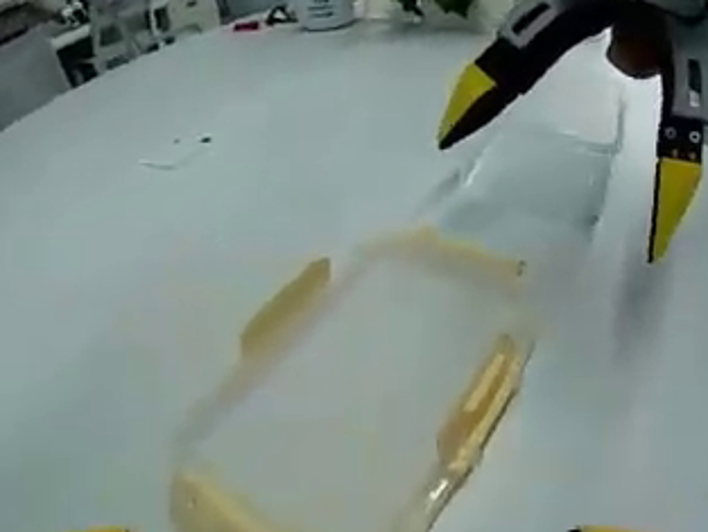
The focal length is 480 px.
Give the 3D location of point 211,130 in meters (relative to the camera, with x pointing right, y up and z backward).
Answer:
(-0.149, 0.144, -0.476)

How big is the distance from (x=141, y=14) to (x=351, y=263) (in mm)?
3122

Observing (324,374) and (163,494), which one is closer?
(163,494)

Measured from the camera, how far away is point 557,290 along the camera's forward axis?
9.69 inches

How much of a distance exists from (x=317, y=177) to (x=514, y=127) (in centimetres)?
19.1

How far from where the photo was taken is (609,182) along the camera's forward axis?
33.4 cm

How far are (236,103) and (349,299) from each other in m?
0.378

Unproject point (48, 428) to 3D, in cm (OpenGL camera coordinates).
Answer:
(-16.1, -8.0, -20.3)

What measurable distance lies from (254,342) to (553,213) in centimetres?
21.4

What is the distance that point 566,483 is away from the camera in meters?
0.161

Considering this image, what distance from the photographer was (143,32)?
2597 mm

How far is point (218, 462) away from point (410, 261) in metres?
0.153

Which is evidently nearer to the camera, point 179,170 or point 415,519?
point 415,519

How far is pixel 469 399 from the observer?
160mm

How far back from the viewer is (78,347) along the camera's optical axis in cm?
24.7

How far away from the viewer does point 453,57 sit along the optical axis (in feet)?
2.020

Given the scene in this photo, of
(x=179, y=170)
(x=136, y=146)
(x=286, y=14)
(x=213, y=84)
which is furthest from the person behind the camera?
(x=286, y=14)

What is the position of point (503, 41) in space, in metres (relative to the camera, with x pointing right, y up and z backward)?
(0.079, 0.123, -0.230)

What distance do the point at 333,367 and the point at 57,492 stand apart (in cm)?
14.9

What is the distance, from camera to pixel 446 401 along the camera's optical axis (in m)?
0.199

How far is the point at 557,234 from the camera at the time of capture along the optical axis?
0.933 feet

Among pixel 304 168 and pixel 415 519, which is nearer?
pixel 415 519

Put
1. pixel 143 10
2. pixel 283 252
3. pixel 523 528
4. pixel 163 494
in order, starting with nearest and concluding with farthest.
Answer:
pixel 523 528
pixel 163 494
pixel 283 252
pixel 143 10
